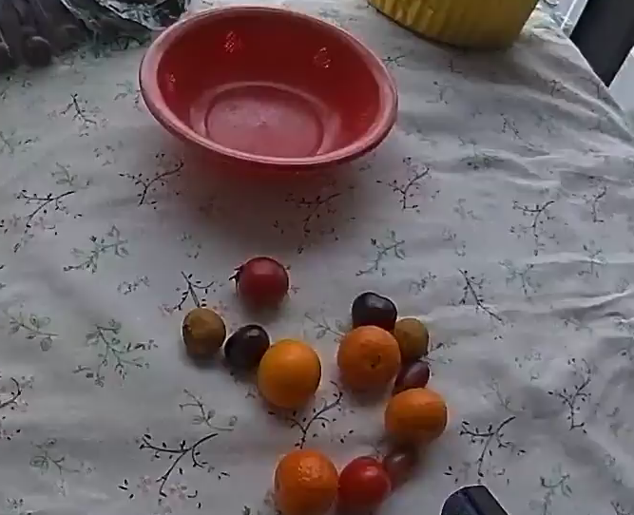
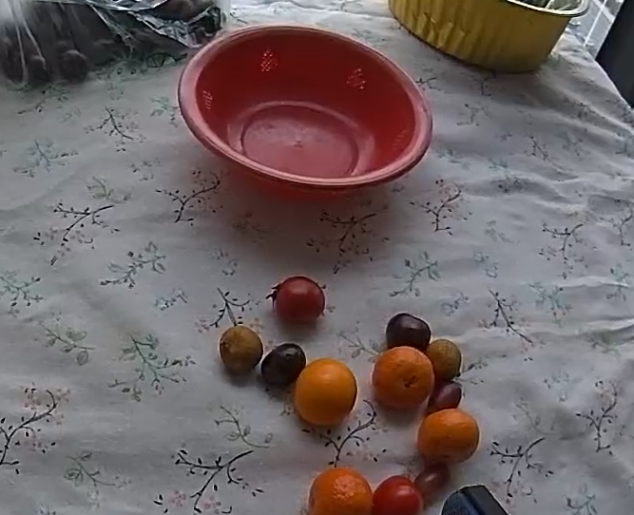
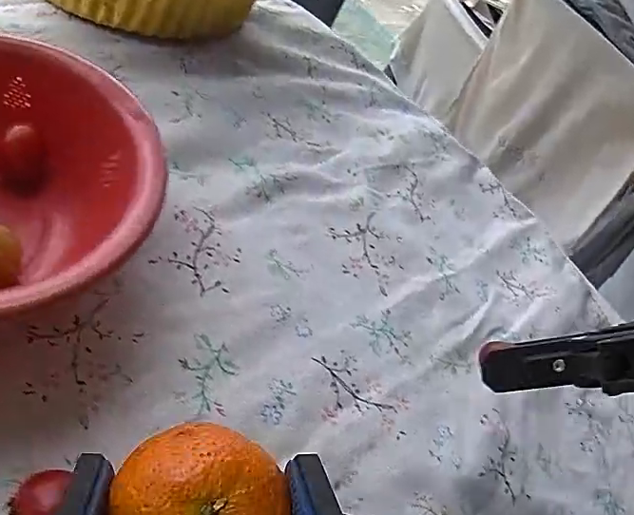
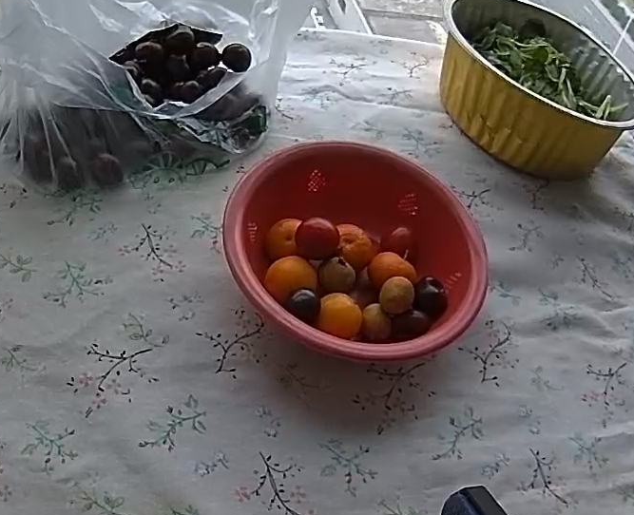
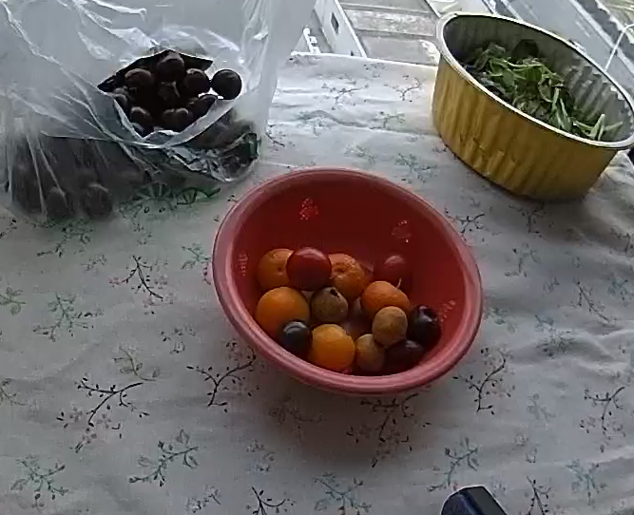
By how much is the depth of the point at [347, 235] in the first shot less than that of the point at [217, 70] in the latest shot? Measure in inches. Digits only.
5.1
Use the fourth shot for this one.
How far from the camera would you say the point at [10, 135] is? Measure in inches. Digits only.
17.3
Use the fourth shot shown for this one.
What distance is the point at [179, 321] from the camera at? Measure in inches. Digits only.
16.5
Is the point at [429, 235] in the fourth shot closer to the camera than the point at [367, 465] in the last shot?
No.
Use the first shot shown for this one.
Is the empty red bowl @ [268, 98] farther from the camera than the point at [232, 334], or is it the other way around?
empty red bowl @ [268, 98]
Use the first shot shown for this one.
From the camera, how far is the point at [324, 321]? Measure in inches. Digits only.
15.5
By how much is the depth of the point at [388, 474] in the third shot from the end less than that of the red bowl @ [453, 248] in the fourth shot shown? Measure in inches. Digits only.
7.2
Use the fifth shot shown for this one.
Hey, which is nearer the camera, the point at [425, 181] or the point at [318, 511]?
point at [318, 511]
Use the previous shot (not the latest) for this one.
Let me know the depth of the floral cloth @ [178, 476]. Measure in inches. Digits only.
13.7
